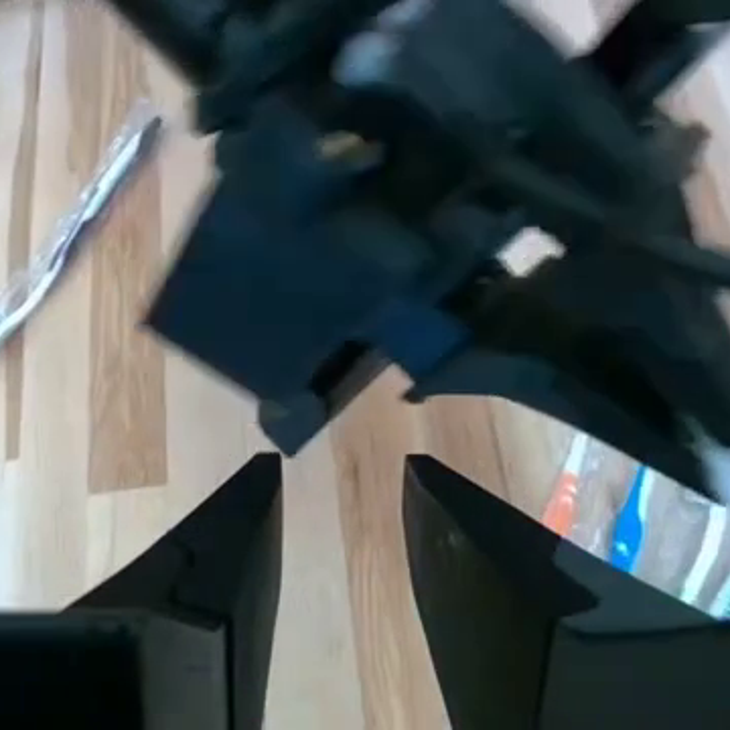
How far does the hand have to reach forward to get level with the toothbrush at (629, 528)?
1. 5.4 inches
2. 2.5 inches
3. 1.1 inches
1. 5.4 inches
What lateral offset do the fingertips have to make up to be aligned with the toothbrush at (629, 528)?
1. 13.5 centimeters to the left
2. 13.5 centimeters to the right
2. 13.5 centimeters to the right
